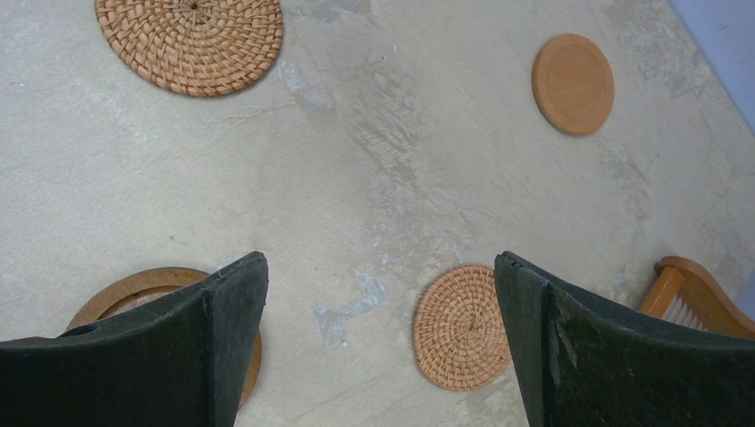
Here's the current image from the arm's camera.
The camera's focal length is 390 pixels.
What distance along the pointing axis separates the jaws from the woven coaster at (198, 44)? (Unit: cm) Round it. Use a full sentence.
Moving straight along its axis, the tool tip reaches the level of the woven coaster at (198, 44) after 16 cm.
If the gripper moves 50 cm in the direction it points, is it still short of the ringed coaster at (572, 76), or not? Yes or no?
no
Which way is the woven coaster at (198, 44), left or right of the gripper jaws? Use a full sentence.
Relative to the gripper, the woven coaster at (198, 44) is on the left.
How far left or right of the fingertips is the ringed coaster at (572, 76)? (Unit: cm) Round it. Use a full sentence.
For the fingers to line up with the ringed coaster at (572, 76), the hand should shift 17 cm right.
